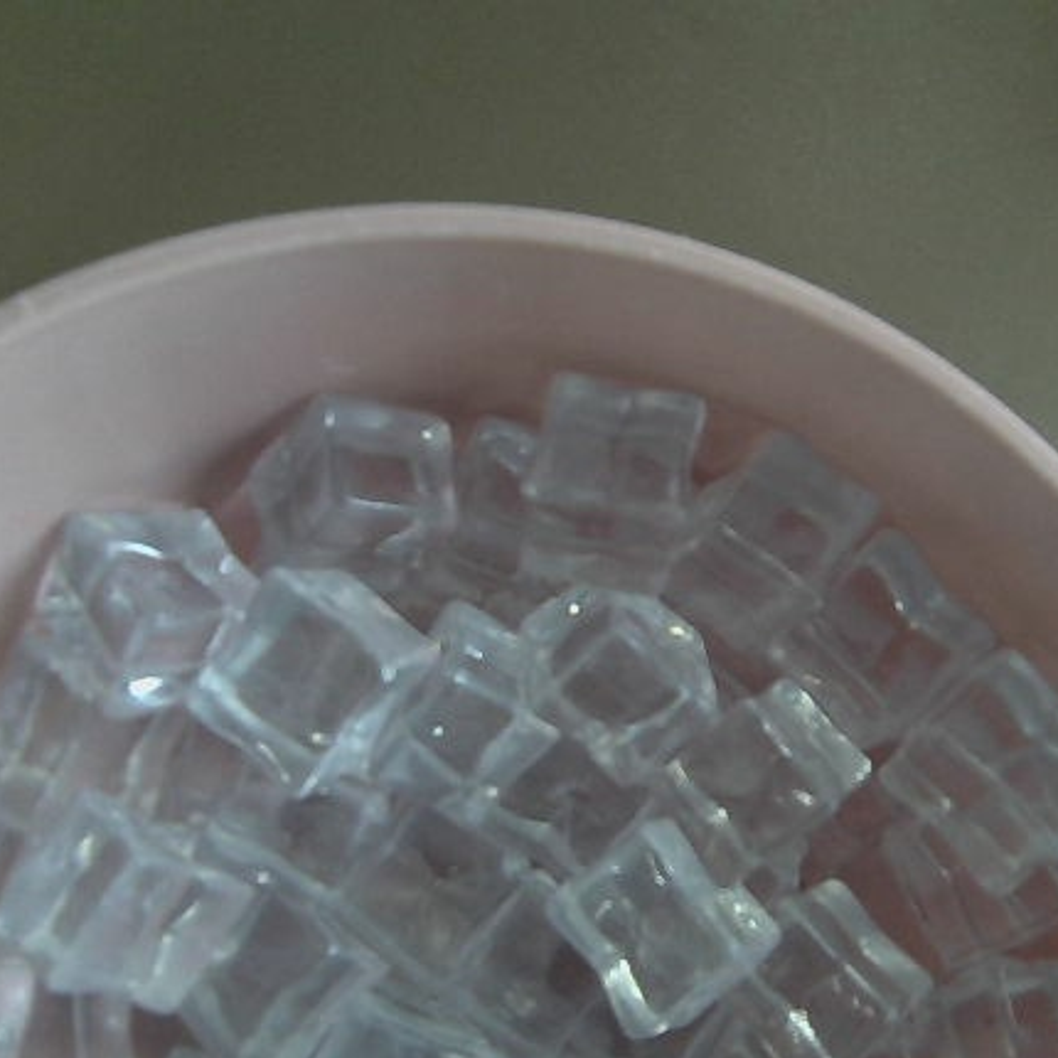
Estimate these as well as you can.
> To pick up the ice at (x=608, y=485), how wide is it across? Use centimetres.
2.3 centimetres
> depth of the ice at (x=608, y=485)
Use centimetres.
The ice at (x=608, y=485) sits about 16.0 centimetres away.
